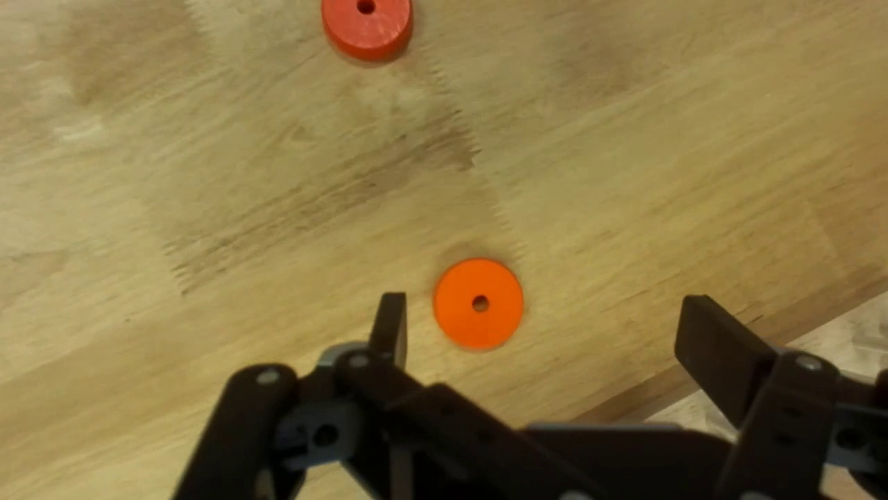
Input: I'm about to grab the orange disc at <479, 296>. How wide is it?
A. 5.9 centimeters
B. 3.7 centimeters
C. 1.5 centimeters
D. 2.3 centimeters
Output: B
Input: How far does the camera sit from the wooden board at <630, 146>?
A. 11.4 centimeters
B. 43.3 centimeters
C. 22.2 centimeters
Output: C
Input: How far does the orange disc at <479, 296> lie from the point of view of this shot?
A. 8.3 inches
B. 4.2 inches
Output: A
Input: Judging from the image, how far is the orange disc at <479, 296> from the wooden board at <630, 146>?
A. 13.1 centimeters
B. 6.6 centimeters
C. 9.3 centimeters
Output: C
